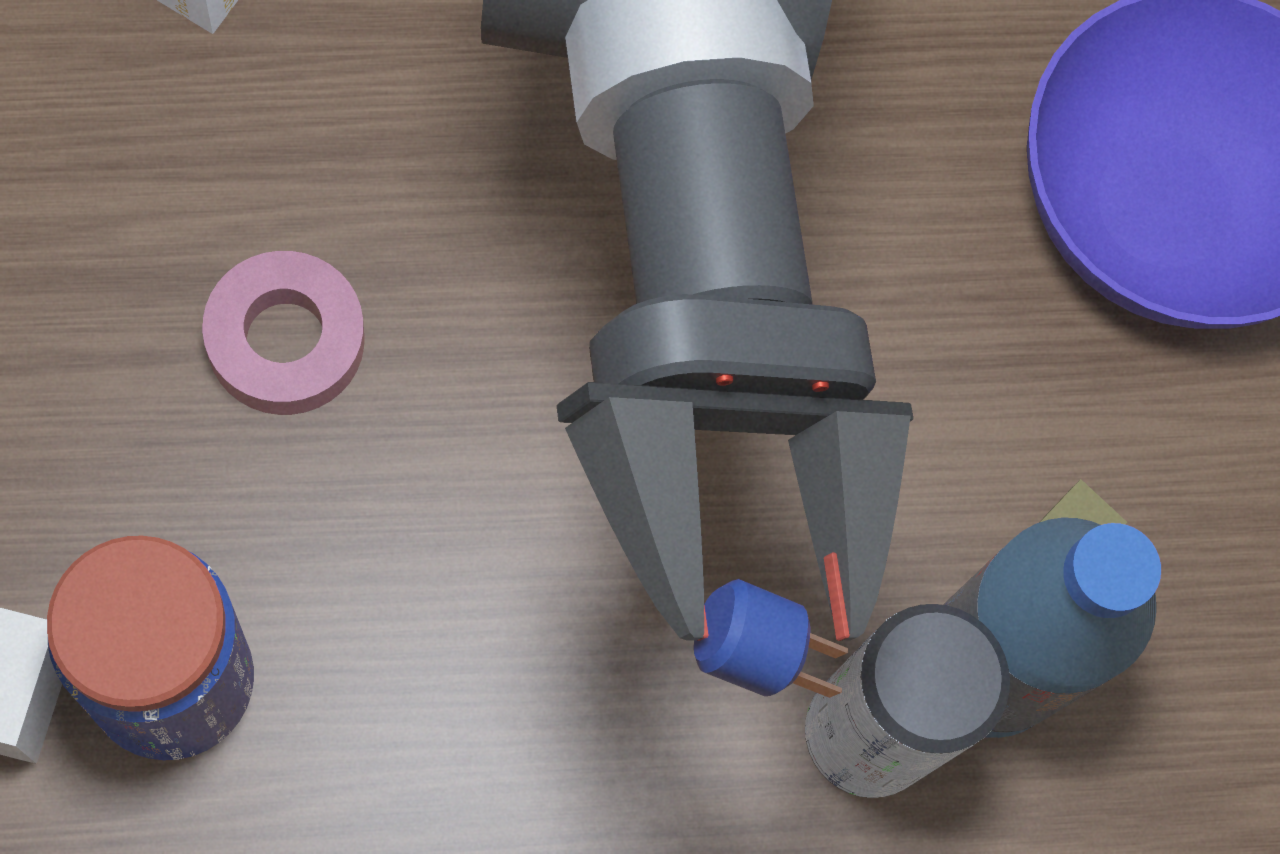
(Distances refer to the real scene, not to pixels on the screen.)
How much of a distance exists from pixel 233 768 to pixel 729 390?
0.327 metres

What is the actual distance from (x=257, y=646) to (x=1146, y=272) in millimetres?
409

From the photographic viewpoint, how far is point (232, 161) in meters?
0.979

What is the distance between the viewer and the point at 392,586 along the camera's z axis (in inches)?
36.77

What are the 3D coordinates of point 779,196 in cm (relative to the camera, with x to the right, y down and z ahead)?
(4.2, -7.0, 69.6)

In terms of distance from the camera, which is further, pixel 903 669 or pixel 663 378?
pixel 903 669

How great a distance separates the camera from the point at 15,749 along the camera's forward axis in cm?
86.8

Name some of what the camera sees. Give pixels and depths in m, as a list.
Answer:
- bottle (1064, 611): 0.793 m
- plug (760, 641): 0.654 m

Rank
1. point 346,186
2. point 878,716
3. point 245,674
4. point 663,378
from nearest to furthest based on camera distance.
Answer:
point 663,378, point 878,716, point 245,674, point 346,186

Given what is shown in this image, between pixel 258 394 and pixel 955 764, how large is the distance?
31.9cm

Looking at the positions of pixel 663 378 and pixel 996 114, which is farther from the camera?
pixel 996 114

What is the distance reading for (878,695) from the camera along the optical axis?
803 mm

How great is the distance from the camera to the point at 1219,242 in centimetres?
100.4

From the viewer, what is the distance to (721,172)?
2.260ft

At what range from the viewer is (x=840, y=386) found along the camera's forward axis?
2.270ft

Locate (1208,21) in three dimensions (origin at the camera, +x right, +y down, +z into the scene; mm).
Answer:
(244, -174, 988)

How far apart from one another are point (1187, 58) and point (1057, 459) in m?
0.187

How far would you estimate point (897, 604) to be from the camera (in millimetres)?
951
